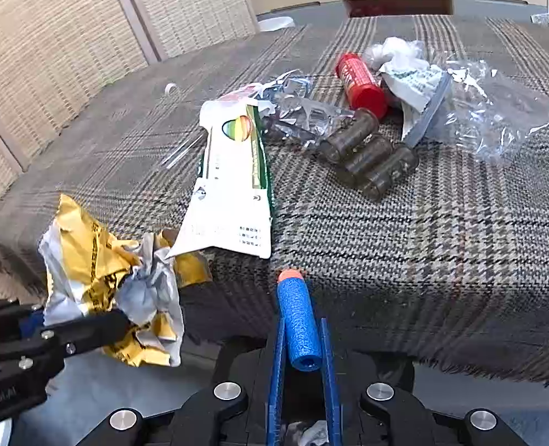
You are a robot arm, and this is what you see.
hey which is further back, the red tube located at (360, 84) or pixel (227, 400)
The red tube located at (360, 84) is the farther one.
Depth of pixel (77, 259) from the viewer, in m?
0.149 m, roughly.
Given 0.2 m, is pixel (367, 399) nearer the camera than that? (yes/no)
Yes
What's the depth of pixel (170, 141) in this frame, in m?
Estimated at 0.342 m.
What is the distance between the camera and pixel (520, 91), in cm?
That's 17.7 cm.
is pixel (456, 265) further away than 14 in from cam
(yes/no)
No
